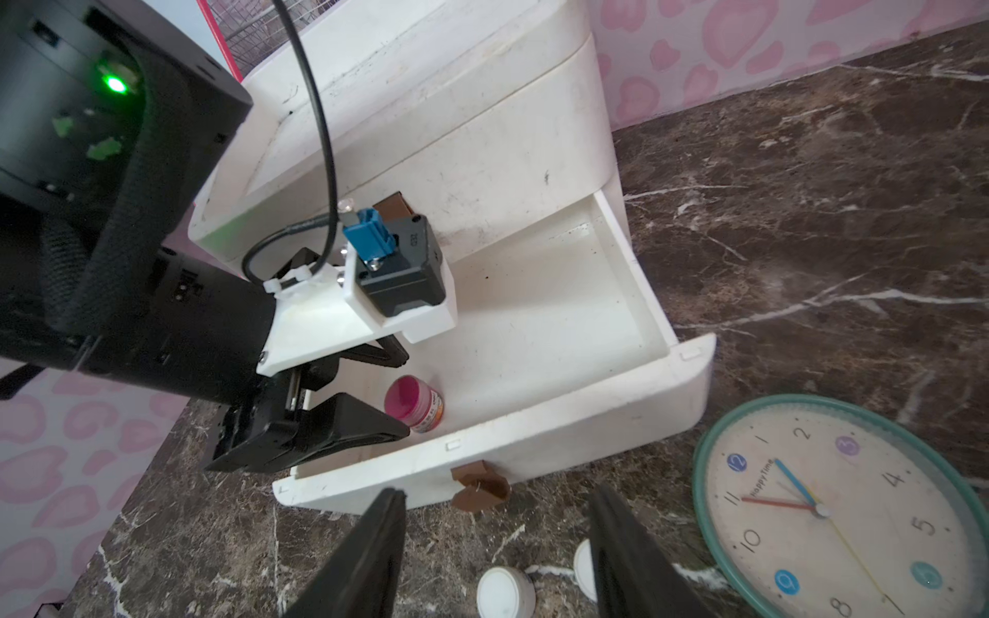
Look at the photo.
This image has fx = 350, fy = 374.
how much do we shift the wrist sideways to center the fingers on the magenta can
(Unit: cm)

left 5.7

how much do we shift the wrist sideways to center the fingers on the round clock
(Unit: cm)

right 19.1

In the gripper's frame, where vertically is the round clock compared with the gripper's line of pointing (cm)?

down 9.1

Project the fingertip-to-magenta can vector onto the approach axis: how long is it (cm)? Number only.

13.4

